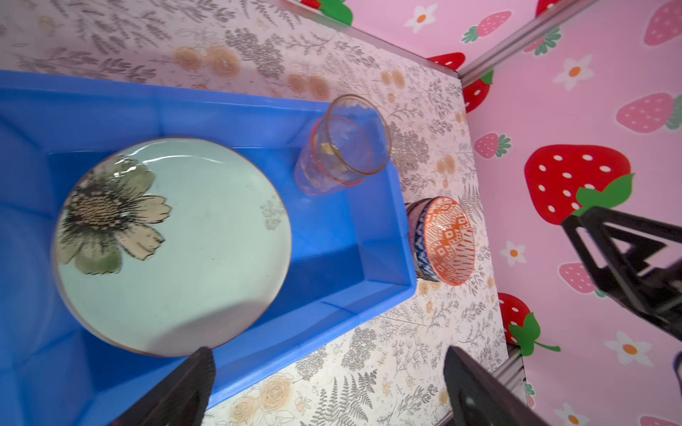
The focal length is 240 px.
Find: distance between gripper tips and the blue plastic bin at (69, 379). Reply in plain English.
The distance separating the blue plastic bin from the fingertips is 23.1 cm.

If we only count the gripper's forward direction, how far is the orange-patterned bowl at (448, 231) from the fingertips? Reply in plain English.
Moving straight along its axis, the tool tip reaches the level of the orange-patterned bowl after 27.6 cm.

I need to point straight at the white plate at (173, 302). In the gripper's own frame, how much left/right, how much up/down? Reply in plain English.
In the gripper's frame, pointing the fingers straight at the white plate at (173, 302) calls for a shift of 15.3 cm left and 8.2 cm down.

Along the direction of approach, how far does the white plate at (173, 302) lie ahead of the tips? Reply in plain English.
Counting only the direction the gripper points, the white plate is ahead of the jaw tips by 11.8 cm.

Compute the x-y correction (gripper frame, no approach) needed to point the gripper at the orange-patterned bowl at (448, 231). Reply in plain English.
The in-plane displacement from the gripper axis to the orange-patterned bowl at (448, 231) amounts to 19.5 cm right and 9.6 cm down.

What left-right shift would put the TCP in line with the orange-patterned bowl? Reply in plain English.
The TCP must translate sideways to align with the orange-patterned bowl, by 19.5 cm right.

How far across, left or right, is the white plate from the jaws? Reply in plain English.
Compared with the fingertips, the white plate sits off to the side by 15.3 cm left.

